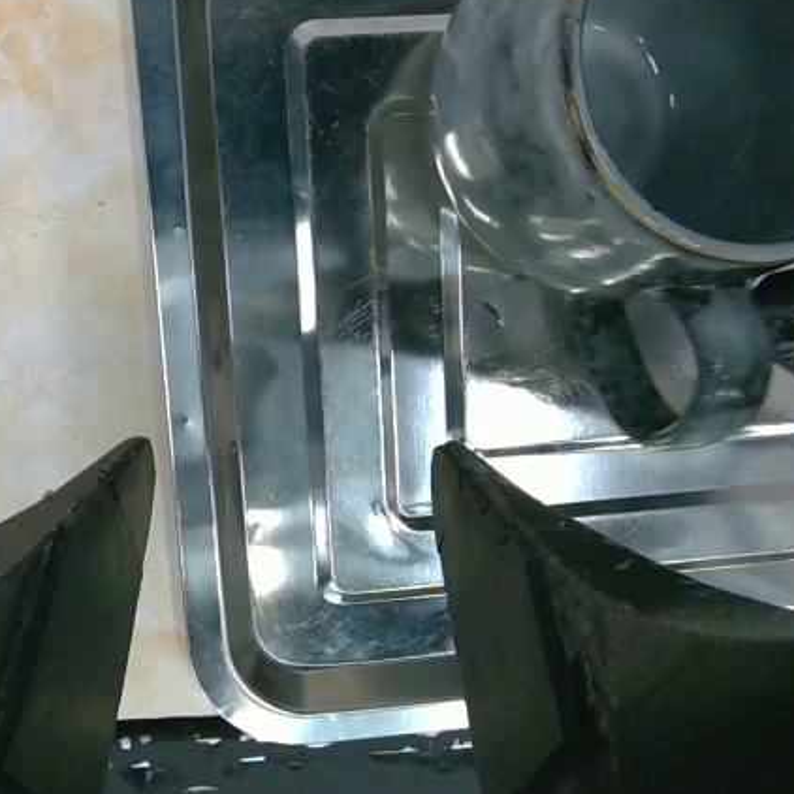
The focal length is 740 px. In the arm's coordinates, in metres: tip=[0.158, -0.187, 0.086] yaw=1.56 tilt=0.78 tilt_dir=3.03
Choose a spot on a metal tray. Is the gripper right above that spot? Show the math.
Metal tray: at (343, 335)
Spot straight below the gripper: (273, 407)
Gap right in the picture ≈ 0.022 m
Gap up in the picture ≈ 0.021 m
Picture right, in the arm's axes = (cos(yaw), sin(yaw)) = (cos(1.56), sin(1.56)) = (0.011, 1.000)
Picture up, in the arm's axes = (-sin(yaw), cos(yaw)) = (-1.000, 0.011)
Move = gap right · picture right + gap up · picture up = 0.022 · (0.011, 1.000) + 0.021 · (-1.000, 0.011) = (-0.021, 0.022) m
Target = tip + move = (0.158, -0.187) + (-0.021, 0.022) = (0.137, -0.165) m
Length of the move = √((-0.021)² + 0.022²) = 0.030 m
Lined up (within 0.02 m)? 0.030 ≥ 0.02, so no
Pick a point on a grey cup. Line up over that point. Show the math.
Grey cup: at (657, 81)
Spot straight below the gripper: (273, 407)
Gap right in the picture ≈ 0.109 m
Gap up in the picture ≈ 0.093 m
Picture right, in the arm's axes = (cos(yaw), sin(yaw)) = (cos(1.56), sin(1.56)) = (0.011, 1.000)
Picture up, in the arm's axes = (-sin(yaw), cos(yaw)) = (-1.000, 0.011)
Move = gap right · picture right + gap up · picture up = 0.109 · (0.011, 1.000) + 0.093 · (-1.000, 0.011) = (-0.092, 0.110) m
Target = tip + move = (0.158, -0.187) + (-0.092, 0.110) = (0.066, -0.077) m
Length of the move = √((-0.092)² + 0.110²) = 0.143 m
Lined up to begin with (within 0.02 m)? 0.143 ≥ 0.02, so no
